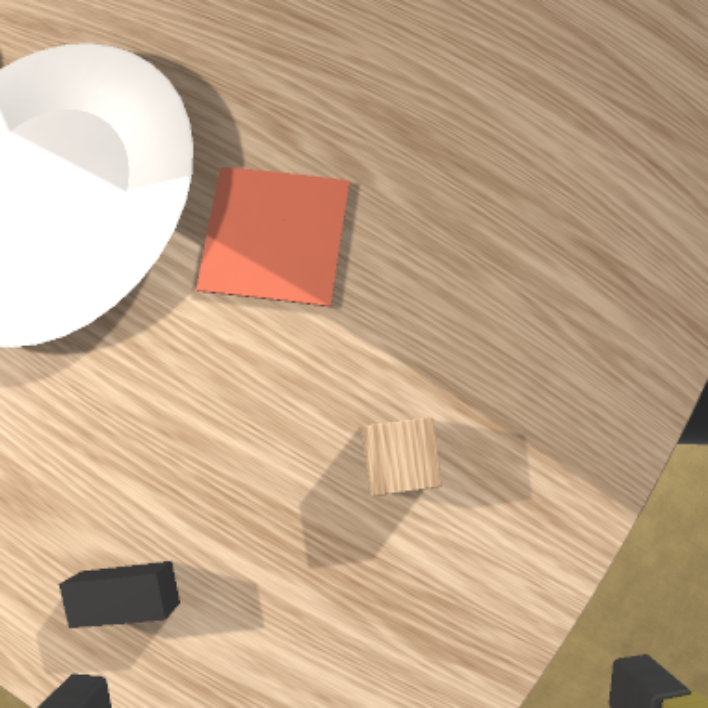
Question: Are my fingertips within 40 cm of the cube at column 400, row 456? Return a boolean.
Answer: True

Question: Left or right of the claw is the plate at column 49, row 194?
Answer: Left

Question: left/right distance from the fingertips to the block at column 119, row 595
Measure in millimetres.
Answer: Left by 135 mm

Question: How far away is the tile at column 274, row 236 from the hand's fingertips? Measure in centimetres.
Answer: 30.4 cm

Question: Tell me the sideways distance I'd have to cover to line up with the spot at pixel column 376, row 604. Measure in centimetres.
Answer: Right by 1.3 cm

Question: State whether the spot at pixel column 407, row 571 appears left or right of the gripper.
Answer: Right

